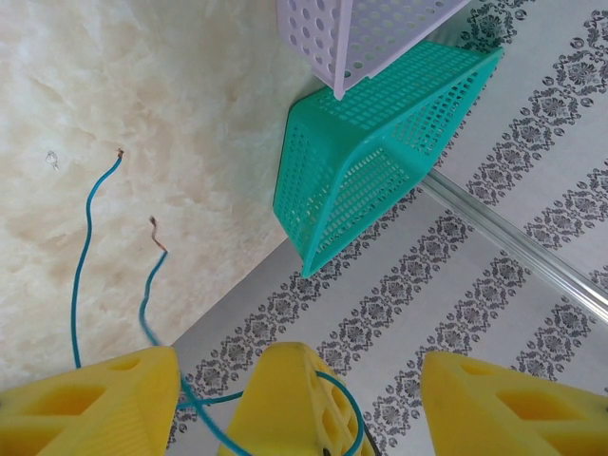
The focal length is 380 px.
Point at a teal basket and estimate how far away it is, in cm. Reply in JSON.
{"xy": [357, 151], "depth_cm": 33.9}
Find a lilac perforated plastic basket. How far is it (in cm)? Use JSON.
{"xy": [330, 42], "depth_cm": 26.0}
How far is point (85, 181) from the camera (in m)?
0.274
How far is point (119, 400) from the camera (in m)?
0.067
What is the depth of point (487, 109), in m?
0.604
